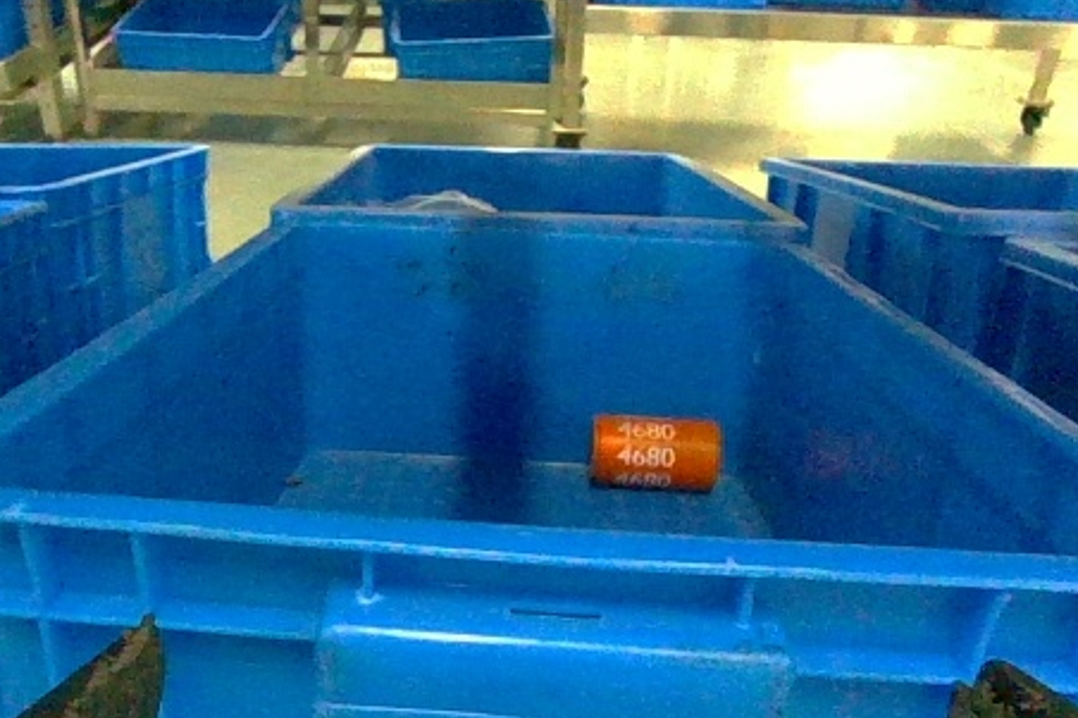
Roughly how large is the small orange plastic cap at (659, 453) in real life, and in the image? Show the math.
Actual size: about 7.8 cm
Edge pixels: (593, 450), (721, 457)
Size in the image = sqrt((721 - 593)^2 + (457 - 450)^2) = 128 px
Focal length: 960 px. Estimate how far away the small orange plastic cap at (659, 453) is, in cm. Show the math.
Depth = focal length * actual size / size in the image = 960 * 7.8 / 128 = 58.5 cm
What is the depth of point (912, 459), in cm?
37.9
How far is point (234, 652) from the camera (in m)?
0.227
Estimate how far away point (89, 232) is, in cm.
74.5
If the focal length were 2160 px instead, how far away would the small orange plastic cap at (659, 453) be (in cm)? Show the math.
Depth = focal length * actual size / size in the image = 2160 * 7.8 / 128 = 131.6 cm
